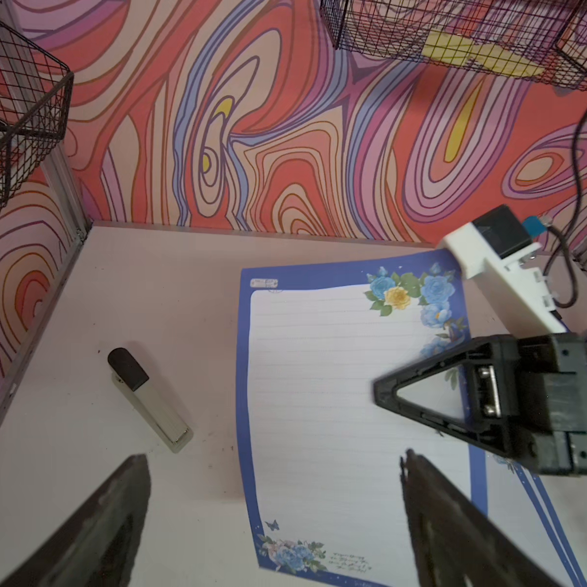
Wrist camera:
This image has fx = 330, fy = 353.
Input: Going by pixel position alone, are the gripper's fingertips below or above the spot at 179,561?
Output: In the picture, the gripper's fingertips are above the spot at 179,561.
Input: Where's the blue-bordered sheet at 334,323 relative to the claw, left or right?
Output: That's right.
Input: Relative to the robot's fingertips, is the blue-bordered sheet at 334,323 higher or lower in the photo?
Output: The blue-bordered sheet at 334,323 is higher in the photo.
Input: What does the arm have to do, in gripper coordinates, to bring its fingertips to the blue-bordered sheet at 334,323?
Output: It's 1.7 inches right, 1.4 inches down and 5.2 inches forward.
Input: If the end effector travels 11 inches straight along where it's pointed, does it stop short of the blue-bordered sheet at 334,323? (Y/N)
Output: N
